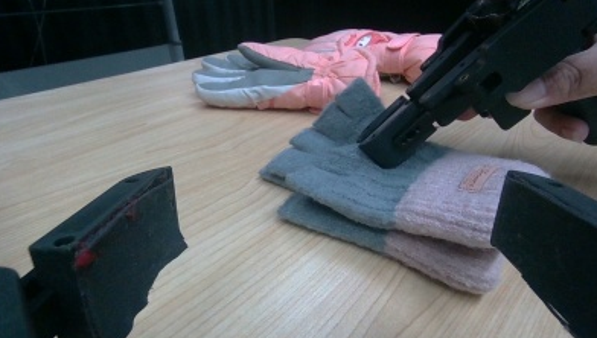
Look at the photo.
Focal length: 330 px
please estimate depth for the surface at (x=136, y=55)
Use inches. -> 55.8
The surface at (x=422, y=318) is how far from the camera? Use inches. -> 5.6
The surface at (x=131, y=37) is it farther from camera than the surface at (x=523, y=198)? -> Yes
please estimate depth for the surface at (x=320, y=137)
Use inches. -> 8.8
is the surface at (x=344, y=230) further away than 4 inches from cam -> Yes
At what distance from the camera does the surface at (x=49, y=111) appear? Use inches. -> 13.9
